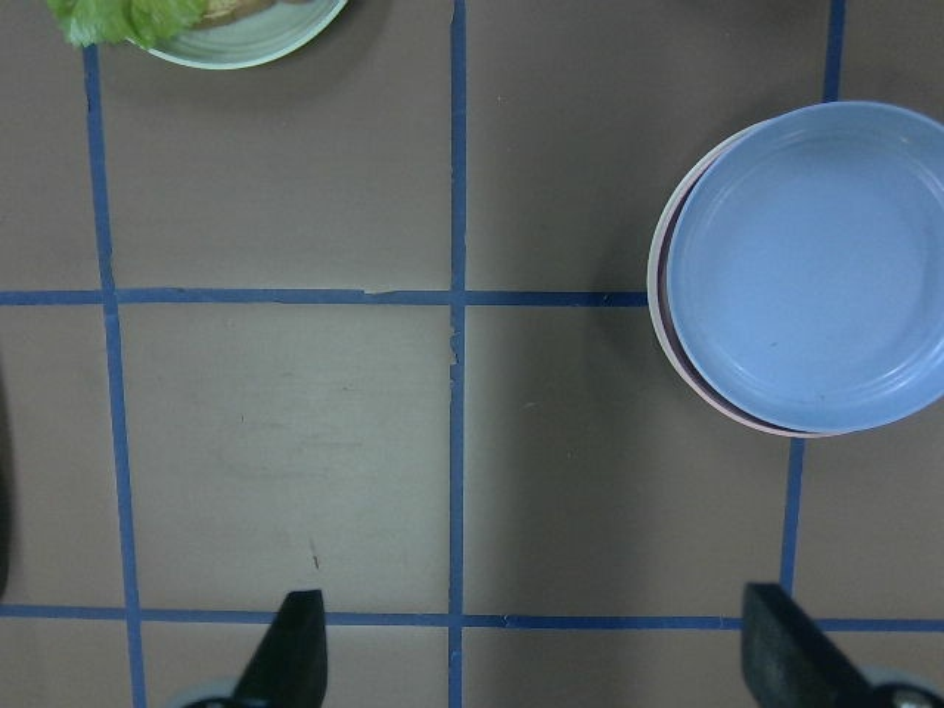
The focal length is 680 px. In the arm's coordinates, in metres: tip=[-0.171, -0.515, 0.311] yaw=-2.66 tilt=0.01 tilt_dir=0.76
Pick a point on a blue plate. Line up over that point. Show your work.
Blue plate: pixel (804, 272)
Spot straight below the gripper: (501, 385)
Offset right in the image: about 0.204 m
Offset up in the image: about 0.076 m
Image right, in the arm's axes = (cos(yaw), sin(yaw)) = (cos(-2.66), sin(-2.66)) = (-0.886, -0.463)
Image up, in the arm's axes = (-sin(yaw), cos(yaw)) = (0.463, -0.886)
Move = offset right * image right + offset up * image up = 0.204 * (-0.886, -0.463) + 0.076 * (0.463, -0.886) = (-0.146, -0.162) m
New position = tip + move = (-0.171, -0.515) + (-0.146, -0.162) = (-0.317, -0.677) m
Distance to move = sqrt((-0.146)^2 + (-0.162)^2) = 0.218 m
Already lined up (within 0.02 m)? 0.218 >= 0.02, so no
